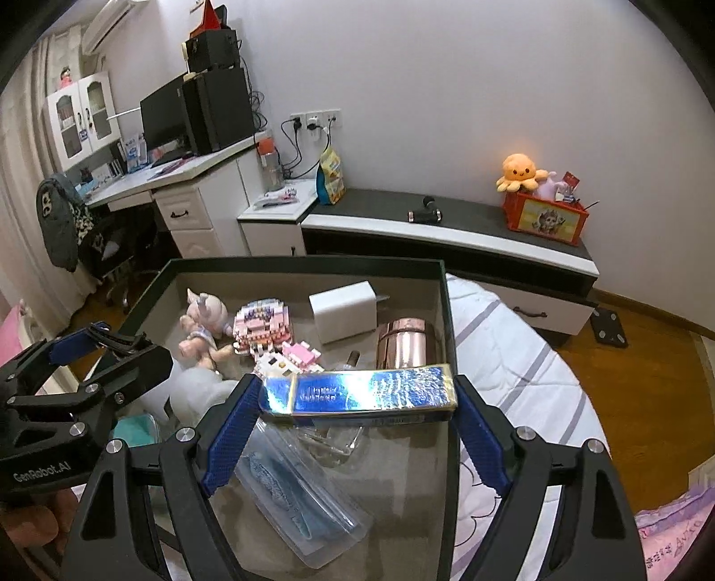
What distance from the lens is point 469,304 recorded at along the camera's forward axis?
24.9 centimetres

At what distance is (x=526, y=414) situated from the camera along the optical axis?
0.166 m

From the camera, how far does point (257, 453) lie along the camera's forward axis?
0.371ft

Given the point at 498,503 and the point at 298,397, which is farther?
the point at 498,503

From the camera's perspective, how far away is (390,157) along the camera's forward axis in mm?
1068

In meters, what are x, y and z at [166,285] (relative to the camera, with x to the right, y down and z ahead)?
(-0.201, -0.022, 0.248)

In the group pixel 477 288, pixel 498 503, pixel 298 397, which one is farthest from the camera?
pixel 477 288

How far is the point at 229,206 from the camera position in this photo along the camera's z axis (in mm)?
1009

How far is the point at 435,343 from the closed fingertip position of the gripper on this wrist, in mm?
74

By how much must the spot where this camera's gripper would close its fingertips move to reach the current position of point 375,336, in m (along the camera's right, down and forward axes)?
(0.018, -0.011, 0.103)

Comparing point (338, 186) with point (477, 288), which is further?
point (338, 186)

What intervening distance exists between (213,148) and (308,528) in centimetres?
123.2

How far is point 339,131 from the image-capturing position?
1.039m

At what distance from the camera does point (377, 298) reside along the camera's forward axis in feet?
0.755

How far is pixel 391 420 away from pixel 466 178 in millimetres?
1195

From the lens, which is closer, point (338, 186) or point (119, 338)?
point (119, 338)

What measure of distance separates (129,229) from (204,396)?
1.782 meters

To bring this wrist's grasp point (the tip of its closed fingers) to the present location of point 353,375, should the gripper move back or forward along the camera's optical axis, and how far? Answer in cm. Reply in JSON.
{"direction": "back", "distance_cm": 2.2}

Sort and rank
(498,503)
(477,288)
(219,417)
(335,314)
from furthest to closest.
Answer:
(477,288)
(335,314)
(498,503)
(219,417)

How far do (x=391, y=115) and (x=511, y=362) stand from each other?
1.107 m

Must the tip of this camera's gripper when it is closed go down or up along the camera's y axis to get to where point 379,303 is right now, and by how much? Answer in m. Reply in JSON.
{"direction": "up", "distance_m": 0.039}

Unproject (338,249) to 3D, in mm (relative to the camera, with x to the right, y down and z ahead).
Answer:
(-53, -222, 1054)

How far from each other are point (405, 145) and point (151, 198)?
111.6 cm

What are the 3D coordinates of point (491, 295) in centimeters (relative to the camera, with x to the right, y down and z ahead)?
(14.5, -1.2, 26.2)

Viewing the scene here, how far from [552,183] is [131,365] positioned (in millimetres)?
1167

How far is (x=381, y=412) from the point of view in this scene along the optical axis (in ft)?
0.311

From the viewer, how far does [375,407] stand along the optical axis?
0.096m
